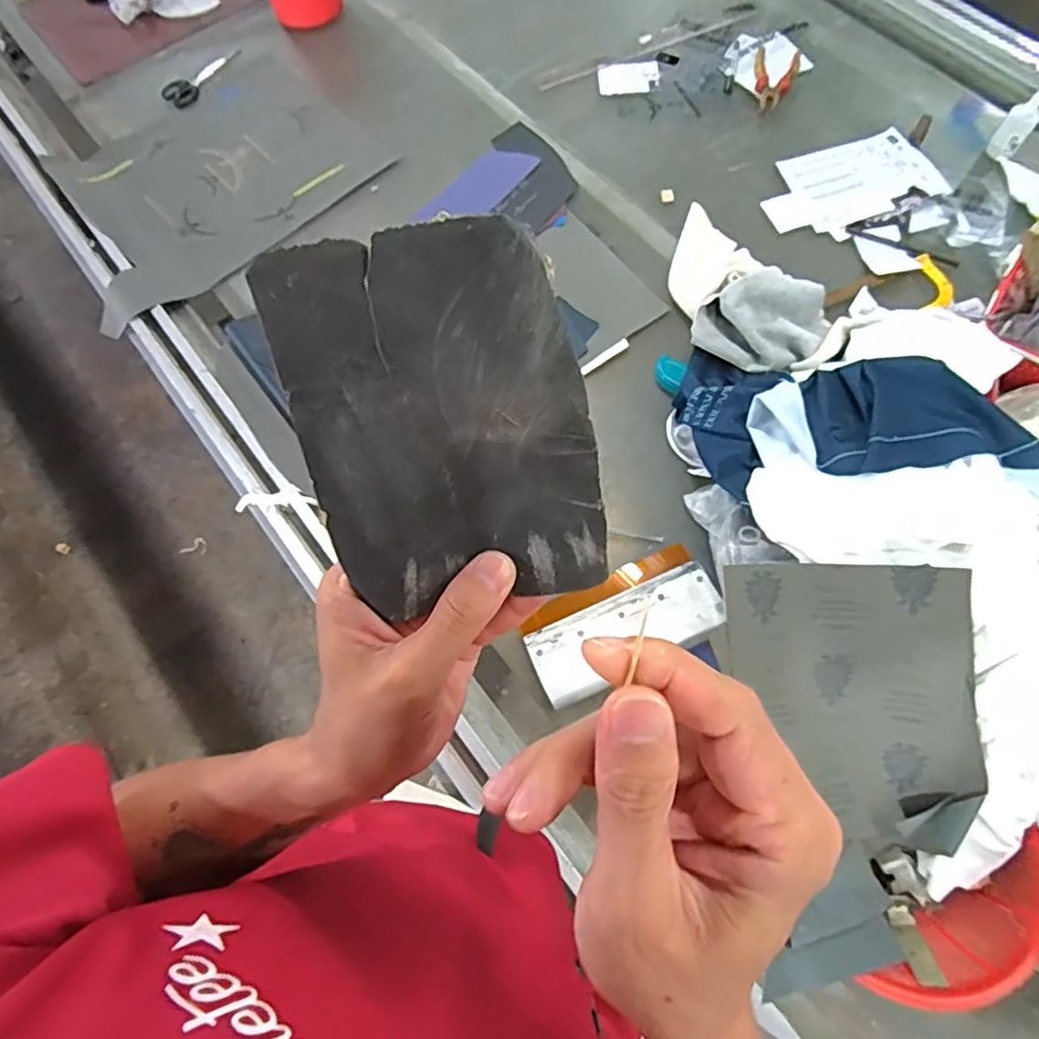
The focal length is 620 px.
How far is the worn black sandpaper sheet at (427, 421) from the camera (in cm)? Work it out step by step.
Edges: (406, 224), (523, 597)
True size parallel to the image plane ≈ 14.9 cm
Apparent size = √((523 - 406)² + (597 - 224)²) = 391 px
Distance from the camera = focal length · true size / apparent size = 620 · 14.9 / 391 = 23.6 cm
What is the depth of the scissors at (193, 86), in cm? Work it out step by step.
Edges: (160, 92), (239, 52)
True size parallel to the image plane ≈ 16.7 cm
Apparent size = √((239 - 160)² + (92 - 52)²) = 89 px
Distance from the camera = focal length · true size / apparent size = 620 · 16.7 / 89 = 116.3 cm
